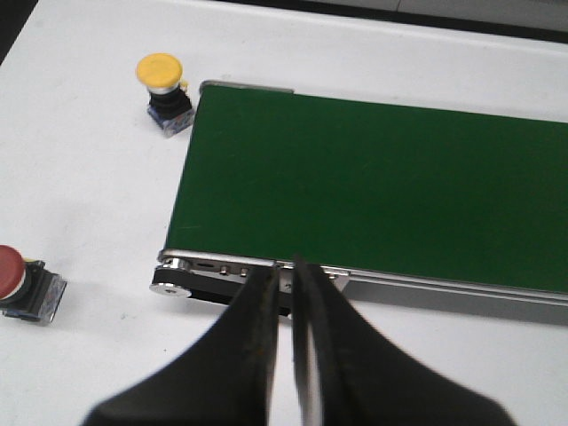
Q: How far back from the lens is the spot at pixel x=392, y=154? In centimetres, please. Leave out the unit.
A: 34.2
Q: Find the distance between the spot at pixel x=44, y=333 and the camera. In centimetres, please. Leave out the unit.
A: 33.3
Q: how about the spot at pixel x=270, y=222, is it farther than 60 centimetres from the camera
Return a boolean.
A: False
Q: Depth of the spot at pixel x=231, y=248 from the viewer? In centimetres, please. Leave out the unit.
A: 29.8
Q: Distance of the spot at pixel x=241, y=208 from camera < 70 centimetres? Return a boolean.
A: True
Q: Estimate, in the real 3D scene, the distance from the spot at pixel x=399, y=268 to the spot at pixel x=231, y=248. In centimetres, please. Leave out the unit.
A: 11.6
